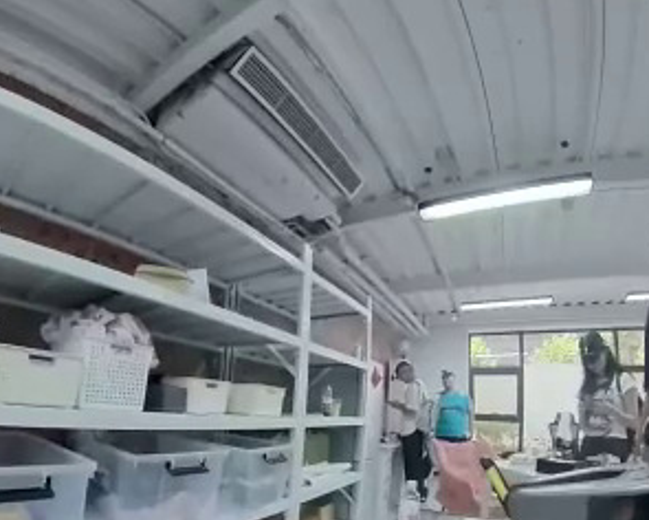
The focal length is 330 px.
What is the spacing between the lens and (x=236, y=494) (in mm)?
1112

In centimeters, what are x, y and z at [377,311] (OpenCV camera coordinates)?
(72.7, 68.0, 457.6)

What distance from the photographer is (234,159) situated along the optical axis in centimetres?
205.4

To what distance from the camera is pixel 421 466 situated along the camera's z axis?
3086 mm

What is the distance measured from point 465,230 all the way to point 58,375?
3.48 meters

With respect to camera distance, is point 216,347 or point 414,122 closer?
point 216,347

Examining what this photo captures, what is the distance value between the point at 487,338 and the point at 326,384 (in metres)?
3.99

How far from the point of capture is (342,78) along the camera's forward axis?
76.84 inches

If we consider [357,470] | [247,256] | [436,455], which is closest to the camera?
[247,256]

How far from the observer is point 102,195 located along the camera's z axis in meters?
1.15

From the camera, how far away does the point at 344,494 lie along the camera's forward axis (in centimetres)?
207.6

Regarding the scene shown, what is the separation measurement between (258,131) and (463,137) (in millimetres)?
1362

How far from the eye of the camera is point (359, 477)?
2.07m

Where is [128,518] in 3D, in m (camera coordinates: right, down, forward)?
(-0.601, 0.792, 0.704)

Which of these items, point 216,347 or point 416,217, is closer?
point 216,347

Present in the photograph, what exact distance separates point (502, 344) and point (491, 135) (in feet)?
13.46

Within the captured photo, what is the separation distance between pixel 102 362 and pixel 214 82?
145.9 cm

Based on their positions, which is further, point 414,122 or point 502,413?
point 502,413

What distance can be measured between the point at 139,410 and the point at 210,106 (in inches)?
59.87

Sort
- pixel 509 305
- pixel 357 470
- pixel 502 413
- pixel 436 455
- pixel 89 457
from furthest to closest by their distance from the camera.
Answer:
pixel 502 413 → pixel 509 305 → pixel 436 455 → pixel 357 470 → pixel 89 457

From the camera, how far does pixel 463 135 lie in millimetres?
2315

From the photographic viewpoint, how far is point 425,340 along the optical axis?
561.3 cm

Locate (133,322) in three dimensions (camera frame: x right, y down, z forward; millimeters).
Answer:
(-607, 175, 937)
